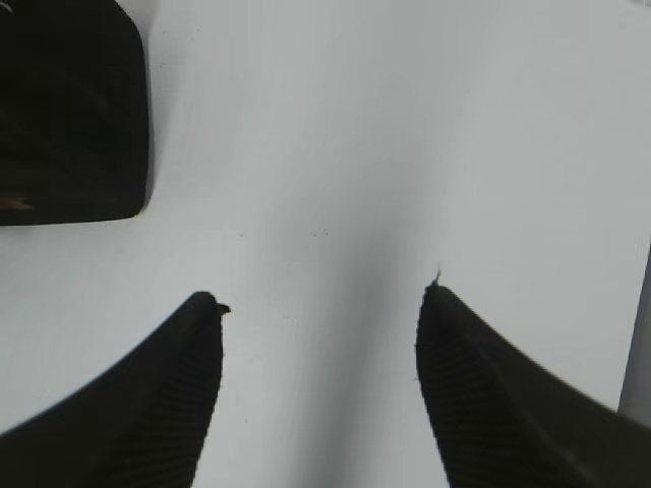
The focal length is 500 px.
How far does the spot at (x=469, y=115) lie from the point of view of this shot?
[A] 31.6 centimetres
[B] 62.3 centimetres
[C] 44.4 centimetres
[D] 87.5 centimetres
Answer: [C] 44.4 centimetres
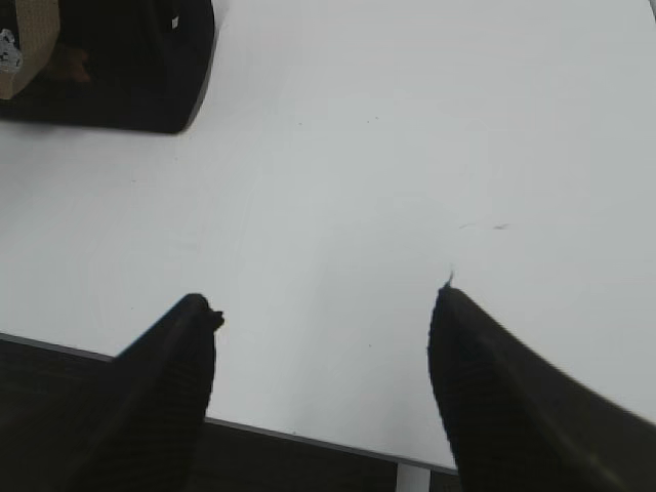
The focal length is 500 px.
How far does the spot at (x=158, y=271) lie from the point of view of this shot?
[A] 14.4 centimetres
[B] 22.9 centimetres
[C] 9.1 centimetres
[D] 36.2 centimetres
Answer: [D] 36.2 centimetres
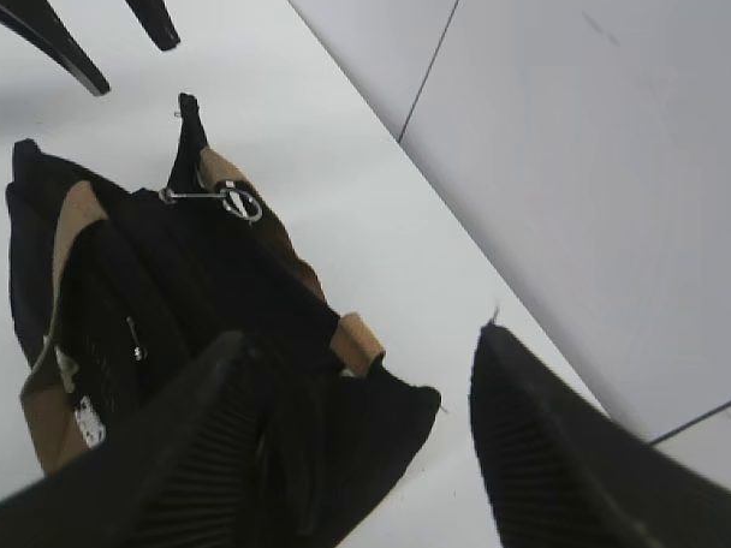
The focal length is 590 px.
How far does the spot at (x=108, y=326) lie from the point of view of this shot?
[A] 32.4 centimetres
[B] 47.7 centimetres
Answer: [A] 32.4 centimetres
